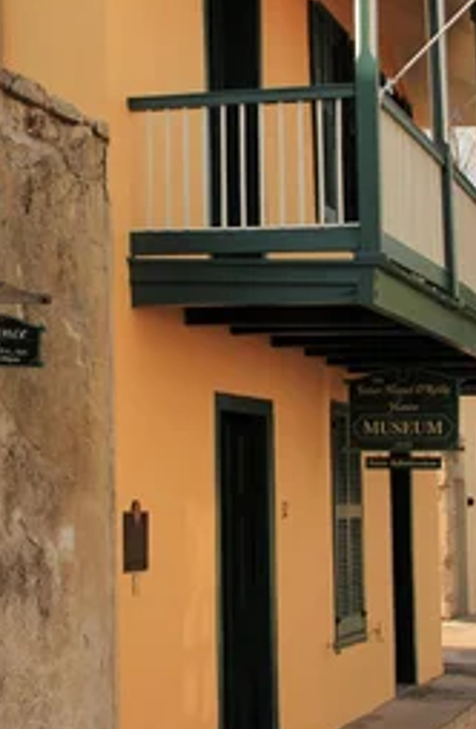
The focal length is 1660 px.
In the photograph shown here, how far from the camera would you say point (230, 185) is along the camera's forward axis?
10304 mm

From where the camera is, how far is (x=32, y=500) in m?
7.48

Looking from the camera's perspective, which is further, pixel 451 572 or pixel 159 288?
pixel 451 572

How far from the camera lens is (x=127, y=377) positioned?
28.6 ft

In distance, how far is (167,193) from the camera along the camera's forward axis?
8.82m

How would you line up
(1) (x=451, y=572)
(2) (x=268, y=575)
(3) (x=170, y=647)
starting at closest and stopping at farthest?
(3) (x=170, y=647), (2) (x=268, y=575), (1) (x=451, y=572)

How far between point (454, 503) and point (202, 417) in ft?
48.3

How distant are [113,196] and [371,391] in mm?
4397

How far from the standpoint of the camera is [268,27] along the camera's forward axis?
1145 cm

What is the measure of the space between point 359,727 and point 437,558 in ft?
15.4

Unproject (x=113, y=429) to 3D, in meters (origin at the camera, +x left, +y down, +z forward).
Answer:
(0.63, 0.33, 8.43)

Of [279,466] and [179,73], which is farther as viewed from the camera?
[279,466]

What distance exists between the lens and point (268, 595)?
11018mm

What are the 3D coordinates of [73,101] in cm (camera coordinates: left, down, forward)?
(87, -138, 863)

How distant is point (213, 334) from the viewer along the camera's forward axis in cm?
1005

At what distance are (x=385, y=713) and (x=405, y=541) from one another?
9.22 feet

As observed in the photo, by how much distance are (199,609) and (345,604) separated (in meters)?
3.62

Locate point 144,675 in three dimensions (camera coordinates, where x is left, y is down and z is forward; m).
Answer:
(0.49, 1.63, 8.79)

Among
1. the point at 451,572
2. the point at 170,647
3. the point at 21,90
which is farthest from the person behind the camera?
the point at 451,572

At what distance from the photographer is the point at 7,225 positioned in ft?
24.1

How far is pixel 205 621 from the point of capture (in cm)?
967

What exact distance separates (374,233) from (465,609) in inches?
664
